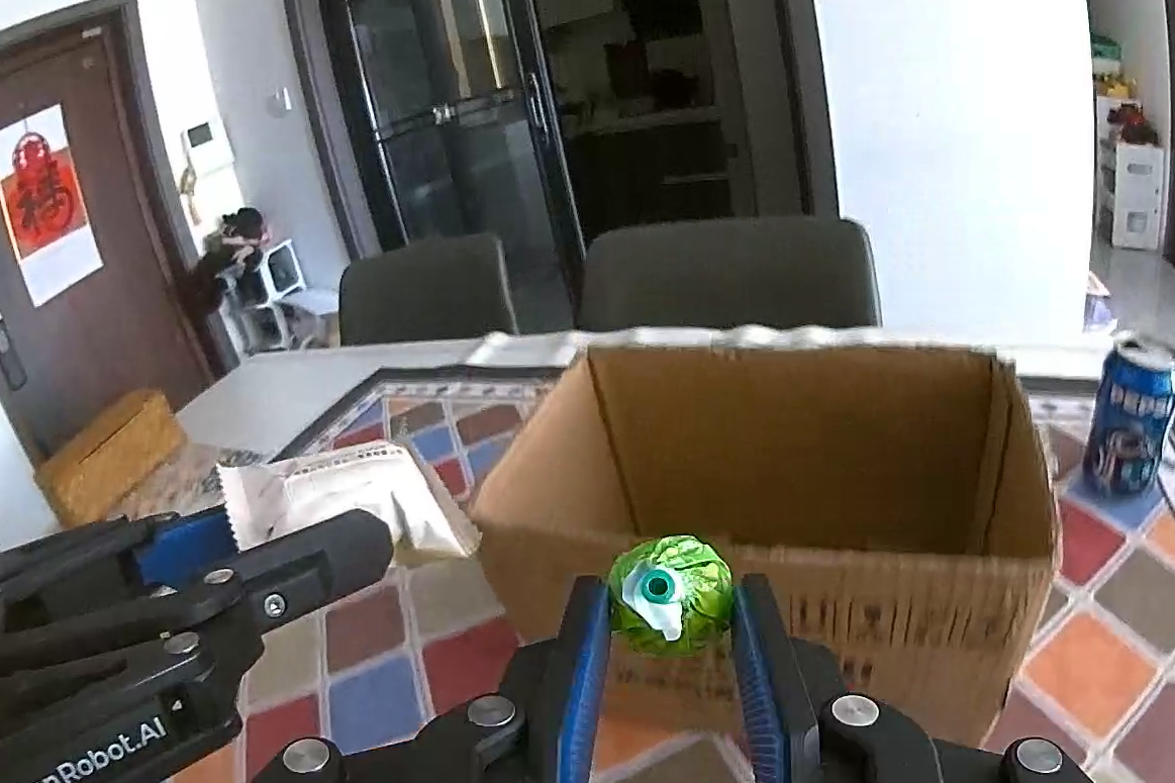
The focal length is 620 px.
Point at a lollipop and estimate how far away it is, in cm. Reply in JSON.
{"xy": [674, 584], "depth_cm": 11.6}
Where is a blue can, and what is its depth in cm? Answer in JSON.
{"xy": [1141, 388], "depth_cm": 32.2}
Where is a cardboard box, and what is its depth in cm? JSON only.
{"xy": [882, 479], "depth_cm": 33.9}
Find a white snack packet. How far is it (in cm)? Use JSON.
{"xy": [309, 493], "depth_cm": 13.3}
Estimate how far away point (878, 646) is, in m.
0.208
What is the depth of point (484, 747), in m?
0.071
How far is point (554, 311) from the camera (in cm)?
186.7
